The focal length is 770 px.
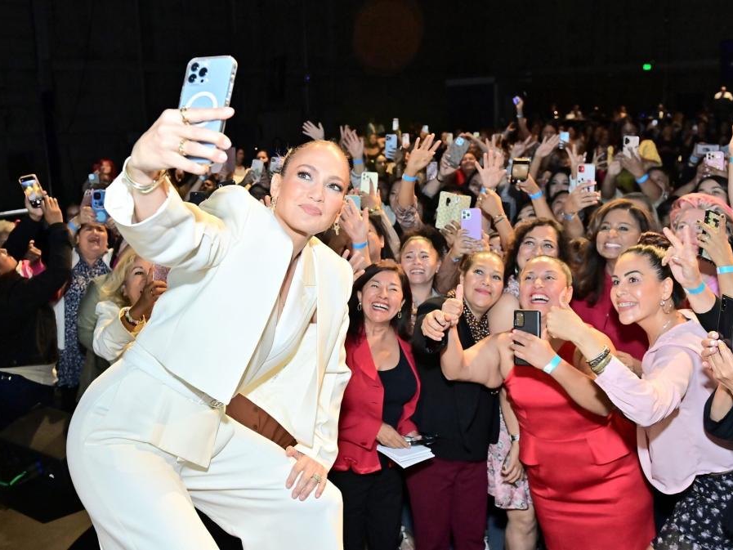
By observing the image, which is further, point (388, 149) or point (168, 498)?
point (388, 149)

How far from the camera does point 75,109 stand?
11.0 meters

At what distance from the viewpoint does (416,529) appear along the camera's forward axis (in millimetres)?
3582

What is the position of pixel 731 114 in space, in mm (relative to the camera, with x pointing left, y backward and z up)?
(-6024, -12644, 2655)

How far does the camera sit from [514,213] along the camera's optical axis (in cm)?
660

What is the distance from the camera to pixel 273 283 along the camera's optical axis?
2.34 metres

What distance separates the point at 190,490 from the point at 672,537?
171cm

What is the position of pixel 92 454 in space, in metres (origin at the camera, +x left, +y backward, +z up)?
(0.79, -2.23, -0.52)

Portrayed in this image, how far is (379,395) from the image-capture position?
11.5ft

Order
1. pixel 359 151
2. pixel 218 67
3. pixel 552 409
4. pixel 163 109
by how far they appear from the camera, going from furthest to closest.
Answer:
pixel 163 109
pixel 359 151
pixel 552 409
pixel 218 67

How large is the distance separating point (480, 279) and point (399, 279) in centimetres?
38

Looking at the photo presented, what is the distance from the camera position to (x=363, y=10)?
16.0 meters

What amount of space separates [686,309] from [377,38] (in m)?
14.2

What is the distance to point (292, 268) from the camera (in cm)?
265

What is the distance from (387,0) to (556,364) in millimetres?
15016

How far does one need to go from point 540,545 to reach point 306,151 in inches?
96.7

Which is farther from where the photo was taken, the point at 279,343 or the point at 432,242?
the point at 432,242

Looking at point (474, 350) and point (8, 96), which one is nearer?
point (474, 350)

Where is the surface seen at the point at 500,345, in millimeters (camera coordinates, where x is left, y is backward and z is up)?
(-590, -3384, -309)

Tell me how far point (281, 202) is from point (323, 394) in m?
0.75

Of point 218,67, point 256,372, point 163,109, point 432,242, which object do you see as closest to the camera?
point 218,67

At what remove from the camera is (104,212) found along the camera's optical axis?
19.5 feet

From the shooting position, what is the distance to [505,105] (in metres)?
18.2
